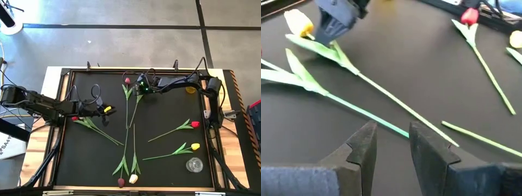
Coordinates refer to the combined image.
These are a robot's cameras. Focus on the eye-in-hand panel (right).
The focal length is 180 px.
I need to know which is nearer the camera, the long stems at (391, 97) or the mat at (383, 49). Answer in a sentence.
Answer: Of the two, the long stems at (391, 97) and the mat at (383, 49), the one nearest the camera is the long stems.
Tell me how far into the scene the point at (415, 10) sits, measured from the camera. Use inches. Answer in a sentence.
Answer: The point at (415, 10) is at a depth of 18.8 inches.
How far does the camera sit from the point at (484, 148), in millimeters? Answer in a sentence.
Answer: The point at (484, 148) lies at roughly 230 millimeters from the camera.
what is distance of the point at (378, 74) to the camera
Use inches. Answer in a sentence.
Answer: The range from the camera to the point at (378, 74) is 10.8 inches.
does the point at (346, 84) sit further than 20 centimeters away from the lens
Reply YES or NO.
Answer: YES
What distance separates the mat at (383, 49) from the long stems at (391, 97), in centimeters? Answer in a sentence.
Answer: The mat at (383, 49) and the long stems at (391, 97) are 11.8 centimeters apart.
